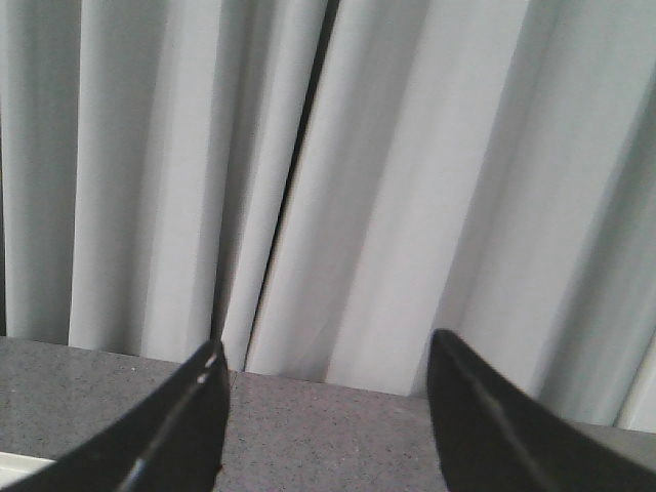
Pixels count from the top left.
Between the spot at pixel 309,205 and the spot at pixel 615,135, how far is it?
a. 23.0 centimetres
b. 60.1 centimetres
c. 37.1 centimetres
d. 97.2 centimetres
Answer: c.
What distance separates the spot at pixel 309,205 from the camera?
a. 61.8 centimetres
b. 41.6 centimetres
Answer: a.
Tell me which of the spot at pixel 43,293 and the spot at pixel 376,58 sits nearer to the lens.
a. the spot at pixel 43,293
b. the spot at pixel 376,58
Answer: b.
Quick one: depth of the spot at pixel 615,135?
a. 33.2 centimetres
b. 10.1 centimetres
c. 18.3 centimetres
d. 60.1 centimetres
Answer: d.
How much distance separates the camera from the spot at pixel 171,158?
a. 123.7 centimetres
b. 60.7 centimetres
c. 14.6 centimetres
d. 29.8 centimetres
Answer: b.
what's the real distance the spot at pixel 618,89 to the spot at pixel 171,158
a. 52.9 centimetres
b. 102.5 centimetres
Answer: a.
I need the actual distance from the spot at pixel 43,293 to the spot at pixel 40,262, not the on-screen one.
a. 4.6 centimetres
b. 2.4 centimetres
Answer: a.
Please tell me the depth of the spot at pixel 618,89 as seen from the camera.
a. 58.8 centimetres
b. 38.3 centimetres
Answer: a.
